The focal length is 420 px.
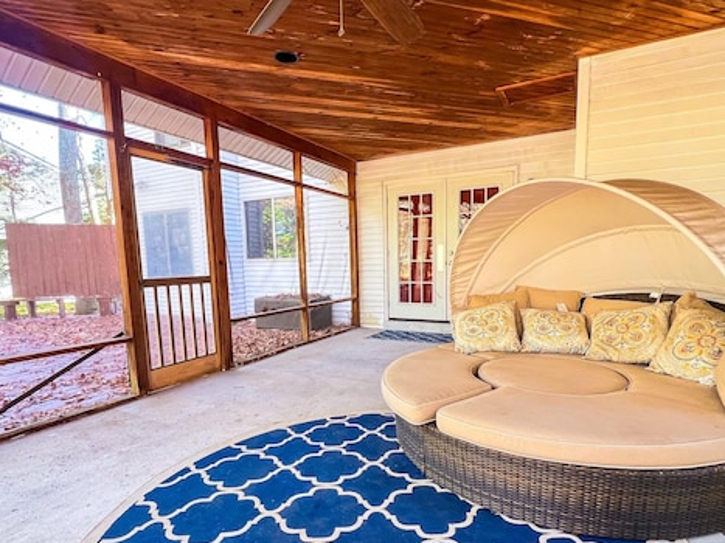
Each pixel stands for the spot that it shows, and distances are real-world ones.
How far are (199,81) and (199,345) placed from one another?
3.00 meters

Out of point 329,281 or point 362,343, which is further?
point 329,281

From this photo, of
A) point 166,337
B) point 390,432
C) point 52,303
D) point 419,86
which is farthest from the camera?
point 166,337

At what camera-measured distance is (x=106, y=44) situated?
3.46 metres

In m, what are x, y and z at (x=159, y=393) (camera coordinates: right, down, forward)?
(-1.90, 1.16, 3.88)

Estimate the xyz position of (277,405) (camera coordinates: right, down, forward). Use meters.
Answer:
(-0.72, 1.16, 3.49)

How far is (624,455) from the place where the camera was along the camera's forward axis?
159cm

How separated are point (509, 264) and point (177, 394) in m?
3.30

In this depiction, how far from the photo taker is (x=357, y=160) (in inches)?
290

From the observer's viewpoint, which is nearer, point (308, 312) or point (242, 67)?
point (242, 67)

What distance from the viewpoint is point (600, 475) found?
1.62m

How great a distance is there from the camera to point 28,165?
3.29m

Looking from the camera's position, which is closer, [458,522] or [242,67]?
[458,522]

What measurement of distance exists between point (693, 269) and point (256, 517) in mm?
3434

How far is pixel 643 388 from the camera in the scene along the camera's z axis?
222 centimetres

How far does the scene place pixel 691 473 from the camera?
5.17 ft

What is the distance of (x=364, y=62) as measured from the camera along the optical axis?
3767mm

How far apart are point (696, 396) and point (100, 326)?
4.37 metres

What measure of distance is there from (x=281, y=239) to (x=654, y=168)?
19.8 ft

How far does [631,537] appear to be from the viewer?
5.44 feet

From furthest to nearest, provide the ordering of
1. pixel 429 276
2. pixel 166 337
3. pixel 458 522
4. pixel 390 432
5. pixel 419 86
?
pixel 429 276 → pixel 166 337 → pixel 419 86 → pixel 390 432 → pixel 458 522

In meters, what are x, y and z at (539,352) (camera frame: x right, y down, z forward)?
(1.37, 0.64, 3.10)

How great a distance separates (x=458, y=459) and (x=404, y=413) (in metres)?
0.36
